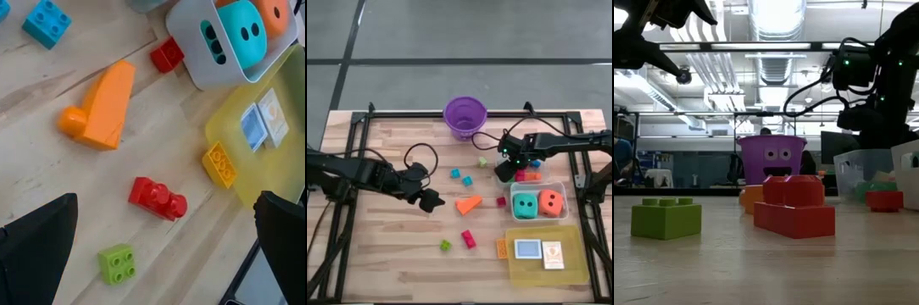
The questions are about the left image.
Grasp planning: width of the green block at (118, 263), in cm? 3.6 centimeters
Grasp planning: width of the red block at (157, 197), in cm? 3.5 centimeters
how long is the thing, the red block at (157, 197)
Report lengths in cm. 7.0 centimeters
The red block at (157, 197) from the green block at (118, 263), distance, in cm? 7.8 centimeters
